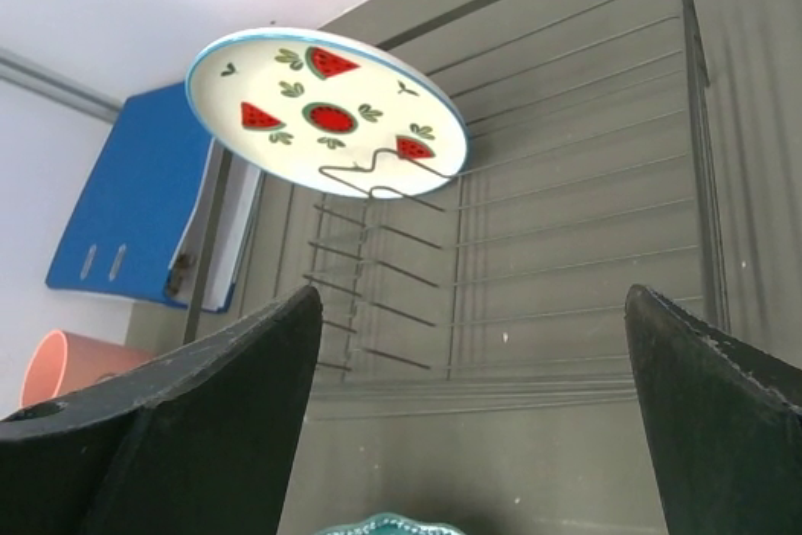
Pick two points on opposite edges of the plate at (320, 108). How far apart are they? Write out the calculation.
Real size ≈ 19.8 cm
Edge pixels: (190, 73), (465, 152)
Size in the image = √((465 − 190)² + (152 − 73)²) = 286 px
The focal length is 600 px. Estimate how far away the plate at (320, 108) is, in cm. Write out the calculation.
Depth = focal length × real size / size in the image = 600 × 19.8 / 286 = 41.5 cm
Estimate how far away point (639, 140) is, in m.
0.414
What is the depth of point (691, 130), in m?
0.388
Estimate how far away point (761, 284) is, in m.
0.338
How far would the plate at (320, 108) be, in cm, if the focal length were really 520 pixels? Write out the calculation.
Depth = focal length × real size / size in the image = 520 × 19.8 / 286 = 36.0 cm
